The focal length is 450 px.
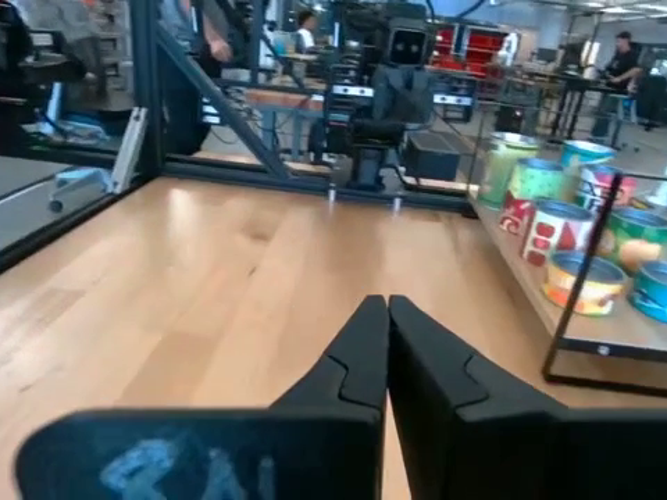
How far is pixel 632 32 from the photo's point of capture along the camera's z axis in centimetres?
413.2

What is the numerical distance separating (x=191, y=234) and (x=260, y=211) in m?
0.12

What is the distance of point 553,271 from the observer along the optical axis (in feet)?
1.32

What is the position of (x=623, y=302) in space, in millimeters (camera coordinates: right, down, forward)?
(275, 49, 418)

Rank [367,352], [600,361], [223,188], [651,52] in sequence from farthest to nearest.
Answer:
[651,52]
[223,188]
[600,361]
[367,352]

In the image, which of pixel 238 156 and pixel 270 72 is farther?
pixel 270 72

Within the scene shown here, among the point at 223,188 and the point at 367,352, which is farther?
the point at 223,188

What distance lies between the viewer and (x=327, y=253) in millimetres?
554

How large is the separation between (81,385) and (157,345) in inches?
2.46

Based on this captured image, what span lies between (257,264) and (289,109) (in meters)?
1.58

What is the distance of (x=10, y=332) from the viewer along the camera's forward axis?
1.194 ft

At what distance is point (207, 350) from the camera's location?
368 millimetres

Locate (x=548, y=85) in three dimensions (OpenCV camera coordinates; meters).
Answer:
(2.142, -1.643, 4.402)

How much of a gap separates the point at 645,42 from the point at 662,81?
40.0 centimetres

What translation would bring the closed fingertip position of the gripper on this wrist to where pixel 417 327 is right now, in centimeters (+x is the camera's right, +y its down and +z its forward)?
(0.4, -0.2, -2.0)

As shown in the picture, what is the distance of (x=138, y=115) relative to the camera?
0.71 meters

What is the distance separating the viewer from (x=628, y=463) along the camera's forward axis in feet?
0.11

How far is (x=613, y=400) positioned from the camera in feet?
1.17

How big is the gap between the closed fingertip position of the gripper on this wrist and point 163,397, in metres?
0.26

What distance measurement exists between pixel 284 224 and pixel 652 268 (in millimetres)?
432

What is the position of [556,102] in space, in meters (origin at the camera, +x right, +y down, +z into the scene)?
(2.234, -1.483, 4.419)

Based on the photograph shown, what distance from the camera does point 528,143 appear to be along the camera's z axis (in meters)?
0.60

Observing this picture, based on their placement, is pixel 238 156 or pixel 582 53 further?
pixel 582 53

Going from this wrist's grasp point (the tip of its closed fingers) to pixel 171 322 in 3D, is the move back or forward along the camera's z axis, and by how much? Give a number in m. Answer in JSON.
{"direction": "forward", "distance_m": 0.288}

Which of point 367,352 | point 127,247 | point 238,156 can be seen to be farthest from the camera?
point 238,156

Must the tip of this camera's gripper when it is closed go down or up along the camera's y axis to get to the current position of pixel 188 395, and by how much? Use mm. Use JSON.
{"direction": "down", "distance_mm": 85}

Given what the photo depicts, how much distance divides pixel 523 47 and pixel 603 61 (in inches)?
30.18
